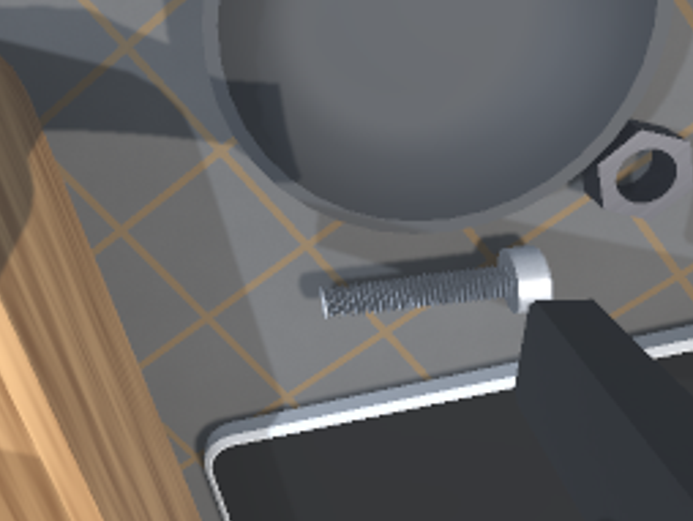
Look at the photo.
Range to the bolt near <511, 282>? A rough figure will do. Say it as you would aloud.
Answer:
Eighteen centimetres.
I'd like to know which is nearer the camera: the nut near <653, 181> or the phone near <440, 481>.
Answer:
The nut.
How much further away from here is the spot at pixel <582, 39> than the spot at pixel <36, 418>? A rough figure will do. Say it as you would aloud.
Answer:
Two centimetres.
